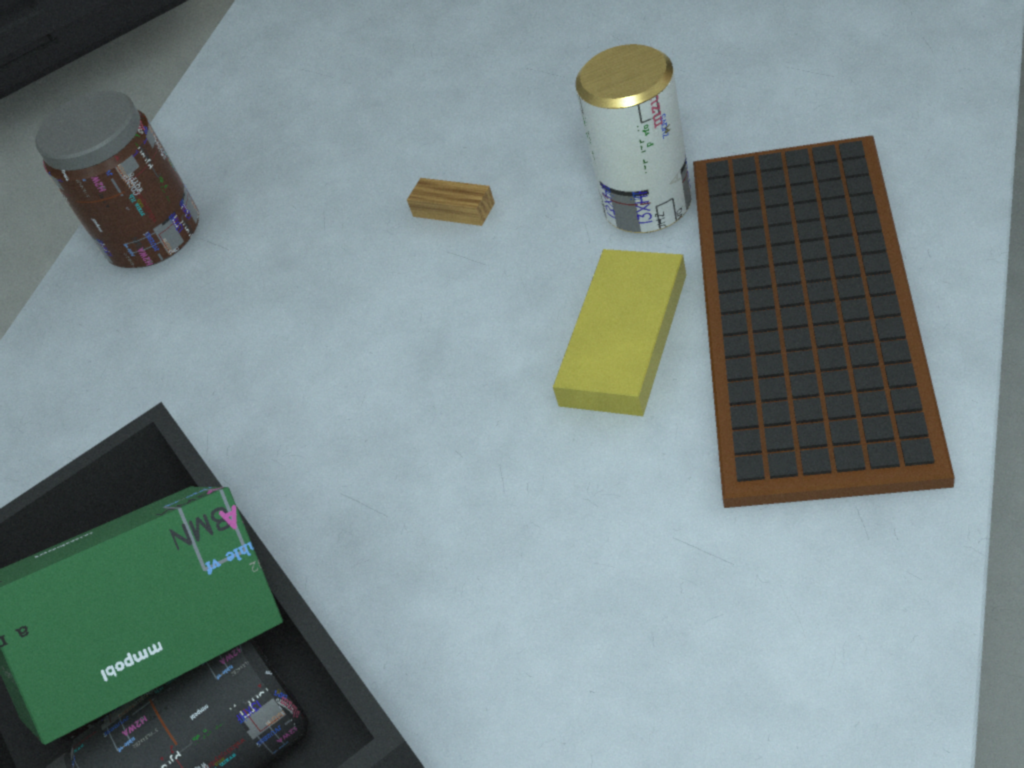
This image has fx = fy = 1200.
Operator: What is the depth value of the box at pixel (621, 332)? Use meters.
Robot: 0.789 metres
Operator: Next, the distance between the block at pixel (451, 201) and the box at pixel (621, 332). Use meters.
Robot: 0.202 metres
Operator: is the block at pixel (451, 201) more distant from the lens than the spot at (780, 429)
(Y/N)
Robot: Y
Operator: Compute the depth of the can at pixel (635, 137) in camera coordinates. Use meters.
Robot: 0.802 metres
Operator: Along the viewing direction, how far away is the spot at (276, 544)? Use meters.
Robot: 0.770 metres
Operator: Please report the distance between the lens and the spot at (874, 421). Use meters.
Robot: 0.708 metres
